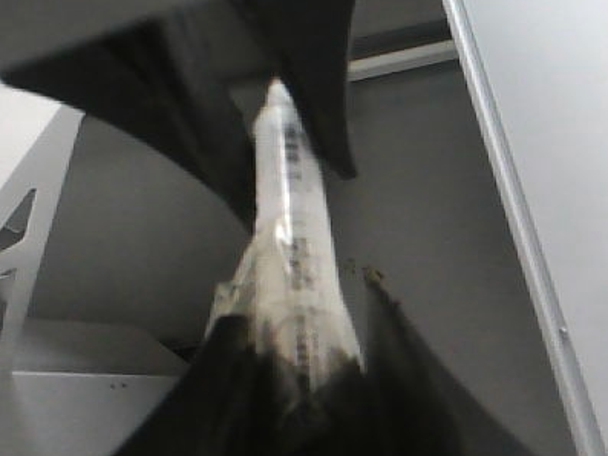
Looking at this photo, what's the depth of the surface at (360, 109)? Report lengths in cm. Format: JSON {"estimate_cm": 127.4}
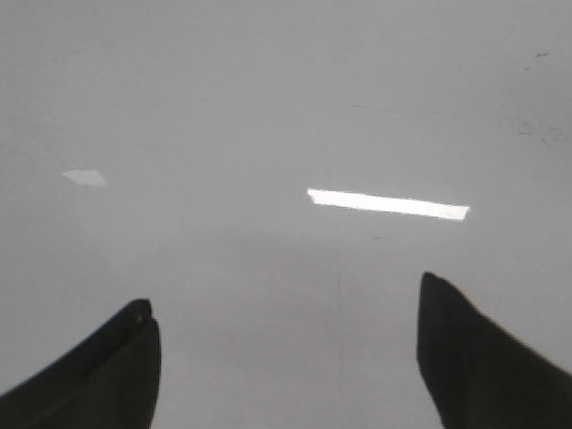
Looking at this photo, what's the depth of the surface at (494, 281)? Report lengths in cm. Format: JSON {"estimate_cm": 35.2}
